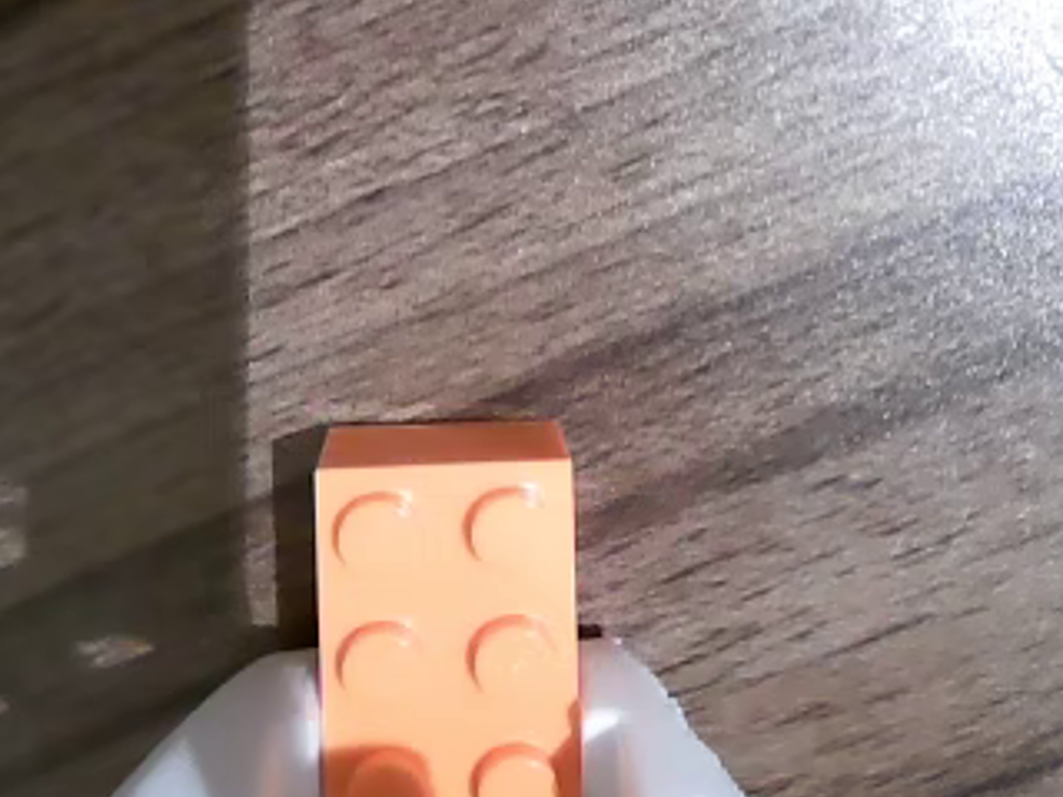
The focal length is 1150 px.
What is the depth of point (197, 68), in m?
0.09
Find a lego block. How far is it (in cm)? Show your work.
Position in the image: (446, 523)
Opposite edges: (324, 700), (576, 694)
Size in the image = sqrt((576 - 324)**2 + (700 - 694)**2) = 252 px
Actual size ~ 1.9 cm
Depth = focal length * actual size / size in the image = 1150 * 1.9 / 252 = 8.7 cm
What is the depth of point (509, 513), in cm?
8.3
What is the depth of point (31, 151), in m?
0.10
